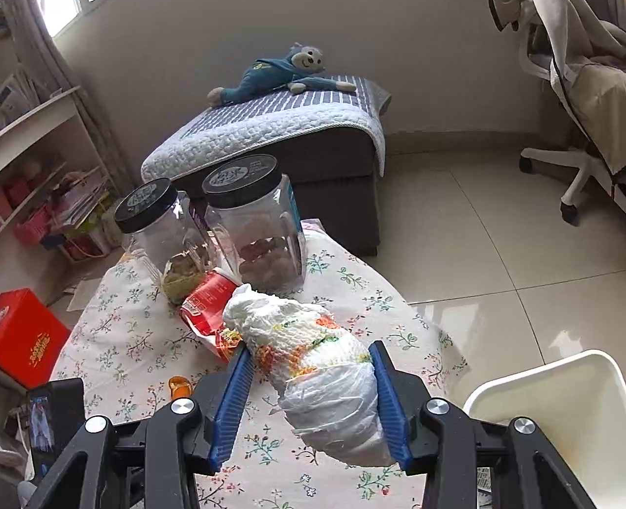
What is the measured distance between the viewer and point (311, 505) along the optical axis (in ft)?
0.657

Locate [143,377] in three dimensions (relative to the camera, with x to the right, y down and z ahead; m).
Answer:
(-0.229, 0.162, 0.338)

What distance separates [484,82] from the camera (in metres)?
0.926

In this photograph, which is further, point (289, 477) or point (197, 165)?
point (197, 165)

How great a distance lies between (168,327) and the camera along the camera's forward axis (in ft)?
1.283

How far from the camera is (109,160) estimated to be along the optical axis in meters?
1.138

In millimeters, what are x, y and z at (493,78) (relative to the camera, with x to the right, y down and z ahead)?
(718, -724, 904)

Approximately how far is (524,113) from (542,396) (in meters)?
1.249

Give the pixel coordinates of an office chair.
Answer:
(584,169)

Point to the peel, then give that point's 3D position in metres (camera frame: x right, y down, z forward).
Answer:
(179, 387), at (-0.159, 0.155, 0.309)

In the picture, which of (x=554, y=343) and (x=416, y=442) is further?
(x=554, y=343)

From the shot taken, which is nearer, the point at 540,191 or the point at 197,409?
the point at 197,409

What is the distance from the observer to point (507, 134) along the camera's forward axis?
3.423 ft

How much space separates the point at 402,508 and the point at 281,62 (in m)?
0.996

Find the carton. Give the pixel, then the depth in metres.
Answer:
[210, 306], 0.344 metres

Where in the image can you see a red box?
[20, 335]

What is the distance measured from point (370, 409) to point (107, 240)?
4.652 ft

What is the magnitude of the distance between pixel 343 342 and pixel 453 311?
60.4cm

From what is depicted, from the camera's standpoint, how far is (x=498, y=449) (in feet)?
0.188

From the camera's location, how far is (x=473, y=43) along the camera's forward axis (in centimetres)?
82.5

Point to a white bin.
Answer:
(572, 425)

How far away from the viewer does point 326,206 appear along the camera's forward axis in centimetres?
67.3
